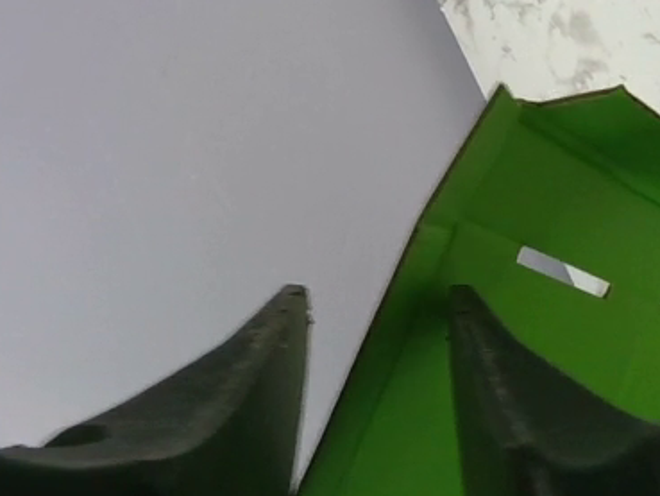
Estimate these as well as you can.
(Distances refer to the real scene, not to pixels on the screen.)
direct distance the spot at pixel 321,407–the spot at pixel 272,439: 542 mm
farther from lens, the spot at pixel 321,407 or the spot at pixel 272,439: the spot at pixel 321,407
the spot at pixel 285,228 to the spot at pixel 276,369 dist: 507 mm
